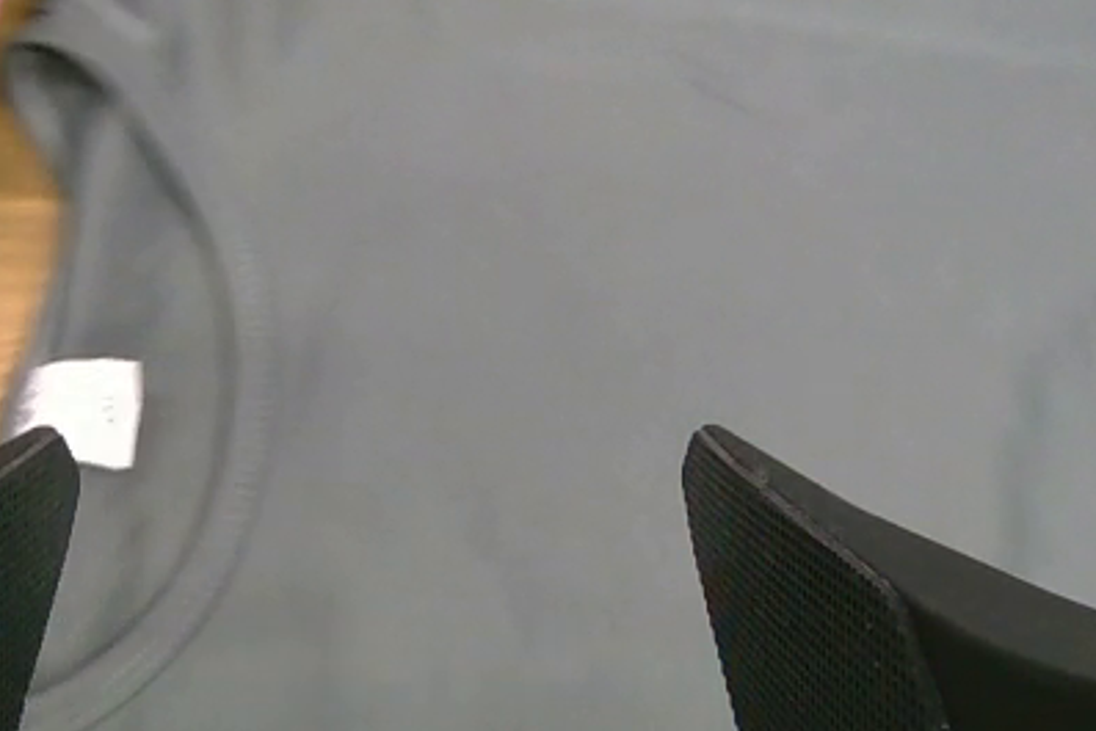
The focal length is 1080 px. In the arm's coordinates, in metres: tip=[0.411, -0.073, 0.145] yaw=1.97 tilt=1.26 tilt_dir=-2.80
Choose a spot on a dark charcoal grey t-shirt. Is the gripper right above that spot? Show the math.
Dark charcoal grey t-shirt: at (512, 111)
Going straight down, the gripper lands at: (315, 587)
Gap right in the picture ~ 0.054 m
Gap up in the picture ~ 0.138 m
Picture right, in the arm's axes = (cos(yaw), sin(yaw)) = (cos(1.97), sin(1.97)) = (-0.389, 0.921)
Picture up, in the arm's axes = (-sin(yaw), cos(yaw)) = (-0.921, -0.389)
Move = gap right * picture right + gap up * picture up = 0.054 * (-0.389, 0.921) + 0.138 * (-0.921, -0.389) = (-0.148, -0.004) m
Target = tip + move = (0.411, -0.073) + (-0.148, -0.004) = (0.263, -0.077) m
Length of the move = sqrt((-0.148)**2 + (-0.004)**2) = 0.148 m
Lined up (within 0.02 m)? 0.148 >= 0.02, so no
